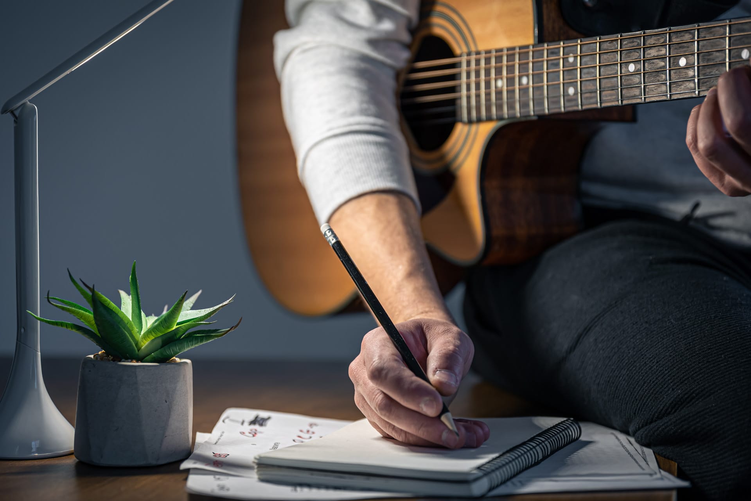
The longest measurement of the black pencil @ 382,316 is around 18.4 centimetres.
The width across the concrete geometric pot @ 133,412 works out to 8.7 centimetres.
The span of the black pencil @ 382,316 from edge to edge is 0.7 centimetres.
